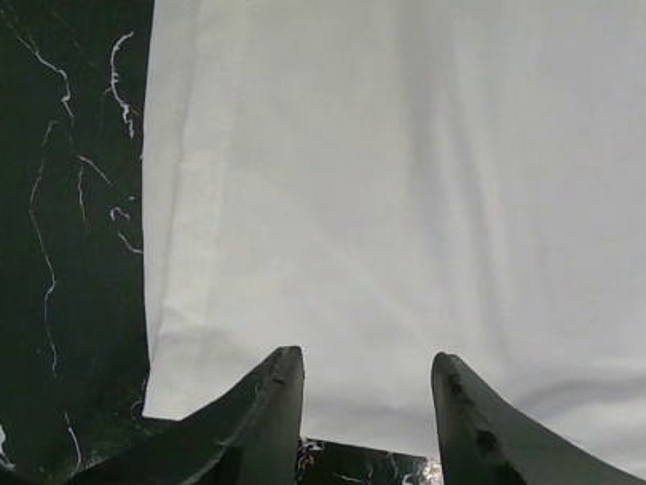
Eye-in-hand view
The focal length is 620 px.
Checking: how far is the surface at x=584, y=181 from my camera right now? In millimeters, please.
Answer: 240 mm
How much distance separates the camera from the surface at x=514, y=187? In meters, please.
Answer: 0.245 m
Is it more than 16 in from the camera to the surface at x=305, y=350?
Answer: no
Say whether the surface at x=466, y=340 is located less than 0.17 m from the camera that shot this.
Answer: no
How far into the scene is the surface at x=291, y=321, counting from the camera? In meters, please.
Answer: 0.282 m
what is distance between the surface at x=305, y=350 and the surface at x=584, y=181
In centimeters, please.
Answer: 14.1 cm
